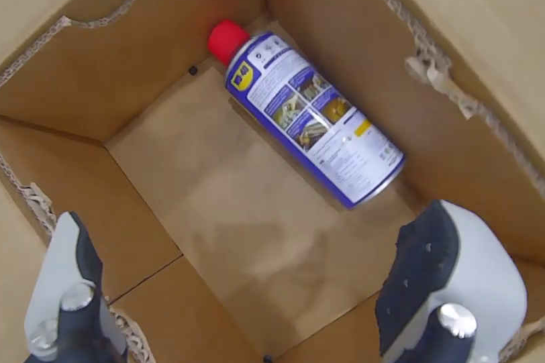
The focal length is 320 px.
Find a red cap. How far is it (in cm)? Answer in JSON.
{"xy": [228, 42], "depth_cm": 27.7}
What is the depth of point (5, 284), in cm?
17.7
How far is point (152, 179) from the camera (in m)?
0.333
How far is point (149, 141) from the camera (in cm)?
33.3
